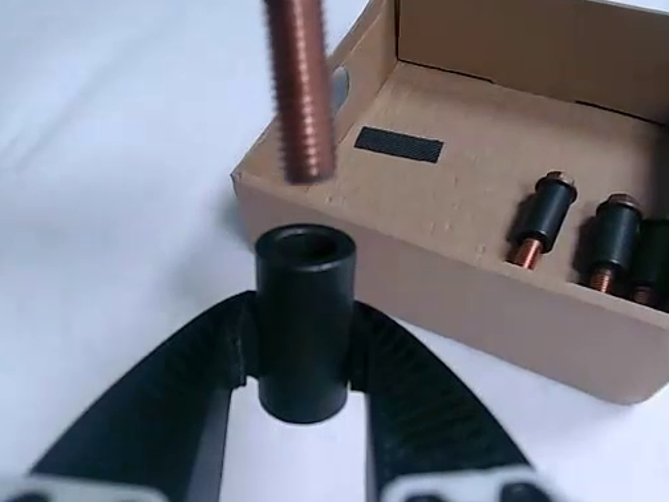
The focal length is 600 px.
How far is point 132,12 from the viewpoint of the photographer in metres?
0.457

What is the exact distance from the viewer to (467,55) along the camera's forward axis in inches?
14.18

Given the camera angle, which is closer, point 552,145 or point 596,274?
point 596,274

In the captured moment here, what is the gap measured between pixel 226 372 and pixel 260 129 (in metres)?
0.276

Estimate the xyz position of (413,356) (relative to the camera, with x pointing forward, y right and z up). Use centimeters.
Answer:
(11.4, 1.5, -2.0)

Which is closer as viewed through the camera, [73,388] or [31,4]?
[73,388]

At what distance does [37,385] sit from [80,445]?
0.220 metres

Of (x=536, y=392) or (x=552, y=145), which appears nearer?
(x=536, y=392)

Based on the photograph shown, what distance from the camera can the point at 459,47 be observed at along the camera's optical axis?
1.176 feet

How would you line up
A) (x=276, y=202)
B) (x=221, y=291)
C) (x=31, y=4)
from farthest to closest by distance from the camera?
(x=31, y=4)
(x=221, y=291)
(x=276, y=202)

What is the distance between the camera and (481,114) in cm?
35.7

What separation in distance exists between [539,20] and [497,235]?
123 millimetres

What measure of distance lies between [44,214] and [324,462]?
213mm

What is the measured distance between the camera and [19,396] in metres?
0.273

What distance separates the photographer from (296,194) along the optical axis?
9.84 inches

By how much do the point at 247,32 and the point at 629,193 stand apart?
279 millimetres

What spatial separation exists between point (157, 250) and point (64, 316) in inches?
2.18

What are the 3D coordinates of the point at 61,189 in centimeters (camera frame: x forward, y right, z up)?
(34.9, -16.0, 3.6)

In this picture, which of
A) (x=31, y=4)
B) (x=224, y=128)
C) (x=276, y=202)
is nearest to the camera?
(x=276, y=202)

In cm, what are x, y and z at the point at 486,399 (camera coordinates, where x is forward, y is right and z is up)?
(25.9, 6.5, -6.3)

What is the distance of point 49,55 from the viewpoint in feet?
1.414

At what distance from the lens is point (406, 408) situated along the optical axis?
9.8 cm

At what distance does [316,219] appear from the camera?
0.830ft
